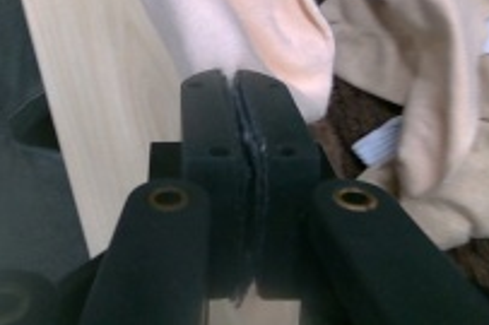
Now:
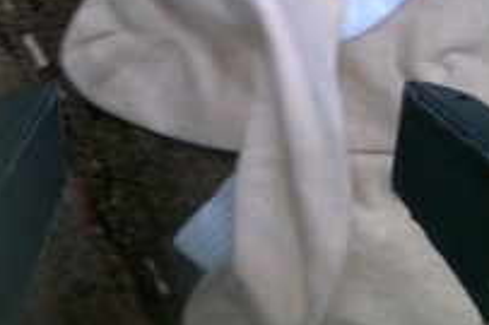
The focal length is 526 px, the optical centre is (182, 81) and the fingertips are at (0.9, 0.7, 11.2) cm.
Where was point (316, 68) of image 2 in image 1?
[471, 60]
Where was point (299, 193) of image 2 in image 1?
[450, 119]
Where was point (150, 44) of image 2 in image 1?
[360, 33]
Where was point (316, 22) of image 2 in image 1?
[472, 40]
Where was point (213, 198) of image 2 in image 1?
[380, 128]
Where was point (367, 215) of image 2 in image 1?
[474, 154]
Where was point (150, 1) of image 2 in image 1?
[367, 8]
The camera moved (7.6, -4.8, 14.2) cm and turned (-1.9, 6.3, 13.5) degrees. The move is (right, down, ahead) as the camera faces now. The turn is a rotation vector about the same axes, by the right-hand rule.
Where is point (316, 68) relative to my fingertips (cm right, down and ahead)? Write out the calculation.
In image 1: (471, 60)
Lens distortion: small
With the camera's turn undone = (471, 60) rotated by (1.9, -6.3, -13.5) degrees = (387, -13)
Disparity in y = -13 - 68 = -81 px
Pixels from centre = -13 - 81 = -94 px
Depth = (focal length · move down - pixels from centre · move ahead) / disparity = (526 · (-4.8) - (-94) · 14.2) / (-81) = (-2524.8 - (-1334.8)) / (-81) = -1190 / (-81) = 14.7 cm
Right of the camera = (x - centre x) · depth / focal length = (316 - 182) · 14.7 / 526 = 3.7 cm
Down from the camera = (y - centre y) · depth / focal length = (68 - 81) · 14.7 / 526 = -0.4 cm
From the fingertips = (right, down, depth) - fingertips = (3.7, -0.4, 14.7) - (0.9, 0.7, 11.2) = (2.8, -1.1, 3.5) cm
Is that point where the fingertips would close? no
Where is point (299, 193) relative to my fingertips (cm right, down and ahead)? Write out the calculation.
In image 1: (450, 119)
Lens distortion: small
With the camera's turn undone = (450, 119) rotated by (1.9, -6.3, -13.5) degrees = (381, 46)
Disparity in y = 46 - 193 = -147 px
Pixels from centre = 46 - 81 = -35 px
Depth = (focal length · move down - pixels from centre · move ahead) / disparity = (526 · (-4.8) - (-35) · 14.2) / (-147) = (-2524.8 - (-497)) / (-147) = -2027.8 / (-147) = 13.8 cm
Right of the camera = (x - centre x) · depth / focal length = (299 - 182) · 13.8 / 526 = 3.1 cm
Down from the camera = (y - centre y) · depth / focal length = (193 - 81) · 13.8 / 526 = 2.9 cm
From the fingertips = (right, down, depth) - fingertips = (3.1, 2.9, 13.8) - (0.9, 0.7, 11.2) = (2.2, 2.2, 2.6) cm
Is that point where the fingertips would close? no
